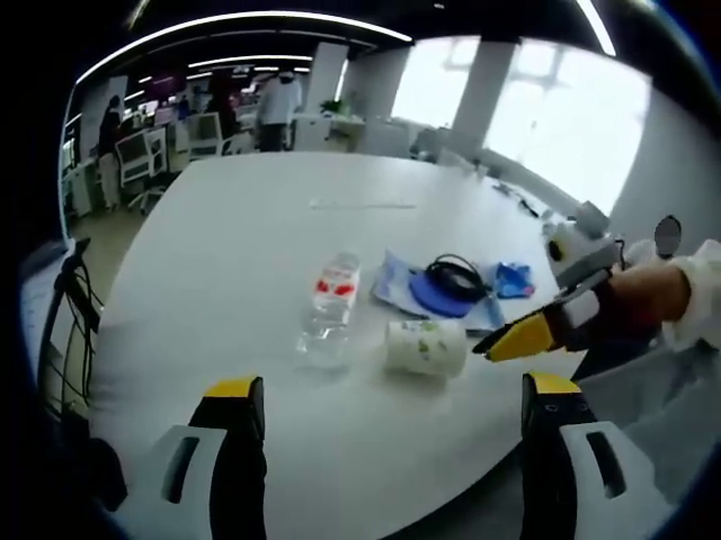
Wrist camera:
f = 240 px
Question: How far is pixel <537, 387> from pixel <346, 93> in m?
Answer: Roughly 6.43 m.

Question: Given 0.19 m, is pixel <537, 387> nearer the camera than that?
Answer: yes

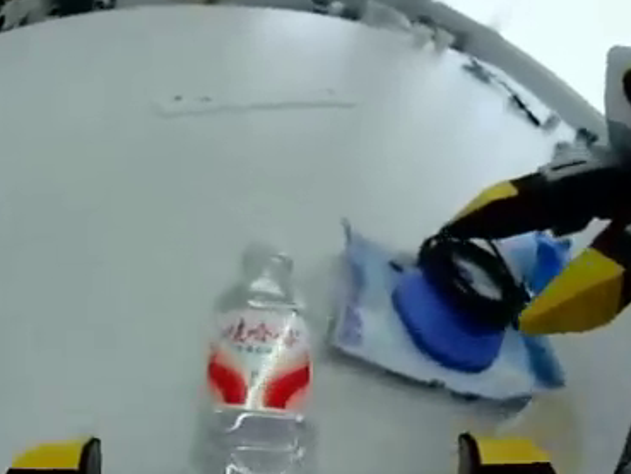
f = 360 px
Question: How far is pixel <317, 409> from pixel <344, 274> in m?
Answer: Roughly 0.09 m.

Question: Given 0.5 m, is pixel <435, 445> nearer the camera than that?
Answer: yes

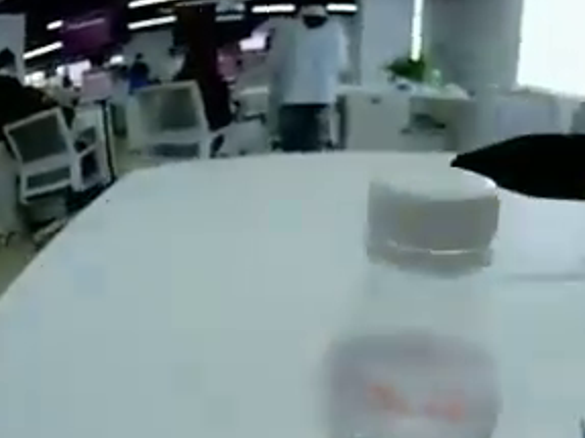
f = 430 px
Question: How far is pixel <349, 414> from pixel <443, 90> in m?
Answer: Roughly 3.57 m.

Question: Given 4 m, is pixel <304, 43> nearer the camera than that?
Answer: yes

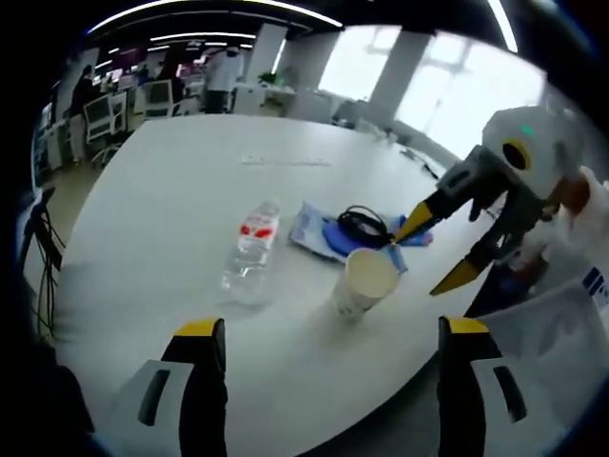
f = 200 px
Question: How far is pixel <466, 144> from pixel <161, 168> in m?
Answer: Roughly 2.75 m.

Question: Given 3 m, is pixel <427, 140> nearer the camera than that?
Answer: yes

